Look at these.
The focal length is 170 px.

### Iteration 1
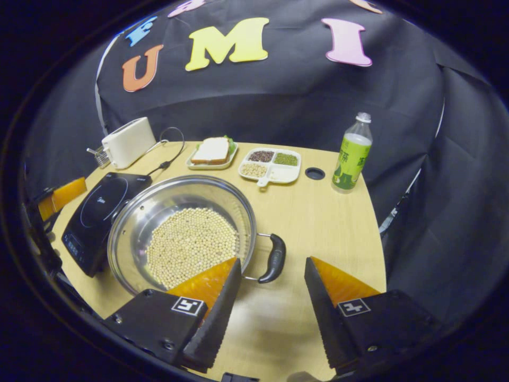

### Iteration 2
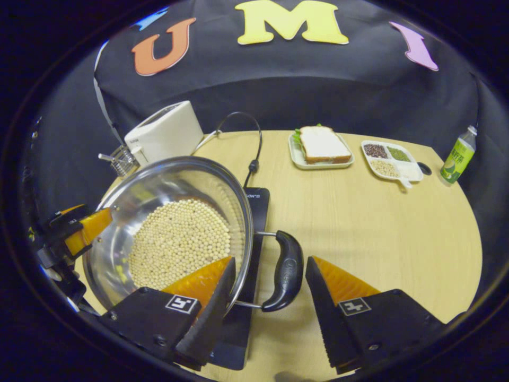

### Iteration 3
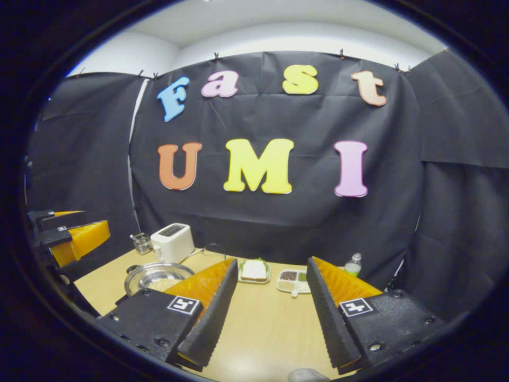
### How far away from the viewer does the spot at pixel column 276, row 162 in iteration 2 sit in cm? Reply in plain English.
Maybe 39.5 centimetres.

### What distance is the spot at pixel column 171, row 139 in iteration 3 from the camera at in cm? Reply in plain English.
Somewhere near 89.0 centimetres.

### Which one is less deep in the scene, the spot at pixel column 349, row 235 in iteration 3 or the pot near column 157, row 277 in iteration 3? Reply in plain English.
The nearer one is the pot near column 157, row 277 in iteration 3.

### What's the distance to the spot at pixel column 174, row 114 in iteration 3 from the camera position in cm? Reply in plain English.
I'd estimate 85.5 centimetres.

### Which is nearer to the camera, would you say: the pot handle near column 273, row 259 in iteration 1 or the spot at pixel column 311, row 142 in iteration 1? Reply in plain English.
The nearer one is the pot handle near column 273, row 259 in iteration 1.

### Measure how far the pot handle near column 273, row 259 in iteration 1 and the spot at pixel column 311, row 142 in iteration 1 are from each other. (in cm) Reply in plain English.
Roughly 59.0 centimetres in a straight line.

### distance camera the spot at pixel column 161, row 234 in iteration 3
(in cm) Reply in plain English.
Approximately 68.6 centimetres.

